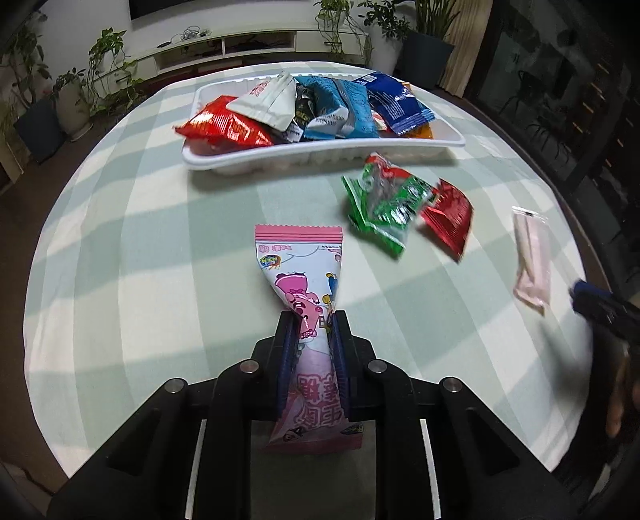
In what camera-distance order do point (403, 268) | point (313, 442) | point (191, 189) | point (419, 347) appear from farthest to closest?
point (191, 189) → point (403, 268) → point (419, 347) → point (313, 442)

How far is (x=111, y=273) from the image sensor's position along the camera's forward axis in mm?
129

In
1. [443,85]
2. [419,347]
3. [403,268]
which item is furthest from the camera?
[443,85]

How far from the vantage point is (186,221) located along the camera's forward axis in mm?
156

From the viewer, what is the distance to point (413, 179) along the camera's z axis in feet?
0.58

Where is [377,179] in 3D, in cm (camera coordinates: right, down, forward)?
(4.8, -5.5, 16.9)

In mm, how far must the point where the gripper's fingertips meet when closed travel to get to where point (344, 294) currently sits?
24

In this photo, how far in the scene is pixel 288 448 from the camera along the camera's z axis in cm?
8.5

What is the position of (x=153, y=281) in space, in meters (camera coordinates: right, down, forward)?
(-0.099, 0.016, 0.130)

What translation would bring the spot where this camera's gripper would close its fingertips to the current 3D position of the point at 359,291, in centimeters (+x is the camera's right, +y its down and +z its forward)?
(2.8, -1.3, 0.9)

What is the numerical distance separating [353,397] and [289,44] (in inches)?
79.95

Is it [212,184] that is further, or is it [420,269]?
[212,184]

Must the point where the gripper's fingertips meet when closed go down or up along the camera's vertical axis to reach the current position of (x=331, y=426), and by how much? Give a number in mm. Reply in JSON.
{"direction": "down", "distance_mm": 39}

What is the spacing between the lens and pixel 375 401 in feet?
0.21

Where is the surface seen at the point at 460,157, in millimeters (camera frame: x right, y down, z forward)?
(178, -118, 239)

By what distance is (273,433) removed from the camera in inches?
3.37

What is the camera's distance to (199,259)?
0.14m

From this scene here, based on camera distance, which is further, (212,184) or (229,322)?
(212,184)

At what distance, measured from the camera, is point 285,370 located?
0.259 ft

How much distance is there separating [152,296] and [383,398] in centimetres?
13.5

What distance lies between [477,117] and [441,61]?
0.61m

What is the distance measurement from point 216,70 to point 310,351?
2016 mm

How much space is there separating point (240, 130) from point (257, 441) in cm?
19.9

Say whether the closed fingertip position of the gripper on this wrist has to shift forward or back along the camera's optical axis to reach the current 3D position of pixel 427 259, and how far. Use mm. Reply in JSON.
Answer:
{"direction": "forward", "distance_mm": 25}

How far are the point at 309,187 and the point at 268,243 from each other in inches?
3.15

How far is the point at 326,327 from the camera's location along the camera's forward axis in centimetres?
10.5

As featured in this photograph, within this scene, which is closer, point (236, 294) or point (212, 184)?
point (236, 294)
